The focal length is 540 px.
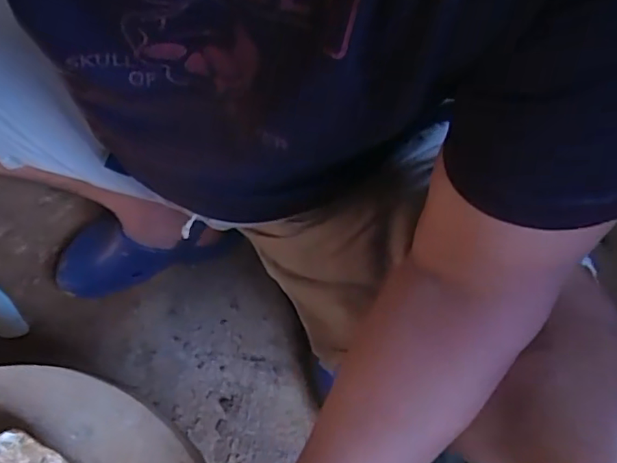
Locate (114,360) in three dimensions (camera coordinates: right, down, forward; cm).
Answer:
(-27.4, 18.2, 75.1)

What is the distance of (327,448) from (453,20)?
0.280 m

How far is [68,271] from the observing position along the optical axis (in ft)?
2.398

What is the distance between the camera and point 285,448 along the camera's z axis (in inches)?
28.44

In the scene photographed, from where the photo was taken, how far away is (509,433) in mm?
344

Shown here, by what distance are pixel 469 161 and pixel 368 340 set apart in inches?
5.94

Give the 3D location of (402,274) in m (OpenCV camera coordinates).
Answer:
(0.062, 0.029, 0.359)

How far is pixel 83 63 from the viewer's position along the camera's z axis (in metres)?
0.313

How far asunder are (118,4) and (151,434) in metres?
0.359

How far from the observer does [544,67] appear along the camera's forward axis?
0.212m

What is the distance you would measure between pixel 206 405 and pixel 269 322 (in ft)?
0.465

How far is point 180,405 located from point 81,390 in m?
0.280

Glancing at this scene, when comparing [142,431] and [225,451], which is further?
[225,451]

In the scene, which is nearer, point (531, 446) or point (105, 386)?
point (531, 446)

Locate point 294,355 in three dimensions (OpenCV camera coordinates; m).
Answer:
(-0.020, 0.173, 0.759)

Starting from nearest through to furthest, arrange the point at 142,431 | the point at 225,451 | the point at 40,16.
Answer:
1. the point at 40,16
2. the point at 142,431
3. the point at 225,451

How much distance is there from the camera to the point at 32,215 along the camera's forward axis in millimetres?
804

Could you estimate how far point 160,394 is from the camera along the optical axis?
0.750 metres

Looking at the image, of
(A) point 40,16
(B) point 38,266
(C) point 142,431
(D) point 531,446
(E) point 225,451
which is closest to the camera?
(A) point 40,16

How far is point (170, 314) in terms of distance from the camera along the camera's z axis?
78.3cm

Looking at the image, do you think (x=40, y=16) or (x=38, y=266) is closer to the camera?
(x=40, y=16)

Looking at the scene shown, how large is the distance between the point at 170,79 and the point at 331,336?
0.253 metres

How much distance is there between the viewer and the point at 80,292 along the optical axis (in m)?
0.730
